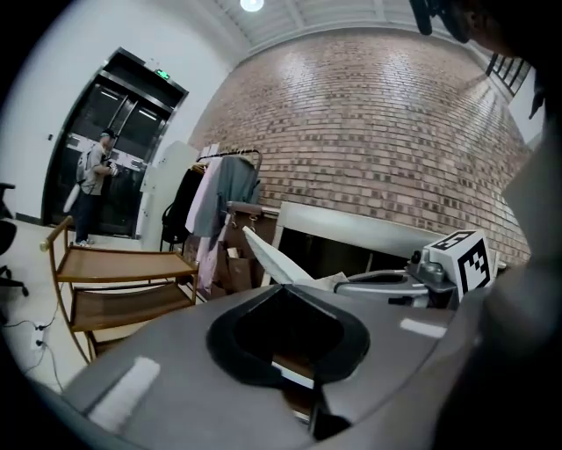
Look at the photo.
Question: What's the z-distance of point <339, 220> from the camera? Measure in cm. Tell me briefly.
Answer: Close to 33.4 centimetres.

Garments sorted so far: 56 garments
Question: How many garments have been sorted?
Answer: 56 garments have been sorted so far.

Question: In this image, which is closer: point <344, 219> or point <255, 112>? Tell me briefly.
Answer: Point <344, 219>, I think.

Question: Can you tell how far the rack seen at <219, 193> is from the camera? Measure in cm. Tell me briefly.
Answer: That's 73.6 centimetres.

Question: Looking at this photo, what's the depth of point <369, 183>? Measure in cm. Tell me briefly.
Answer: 74.1 centimetres.

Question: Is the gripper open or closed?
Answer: It looks open.

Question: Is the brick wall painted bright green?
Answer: No, the bricks are brownish and grey.

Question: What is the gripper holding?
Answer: Nothing that can be seen.

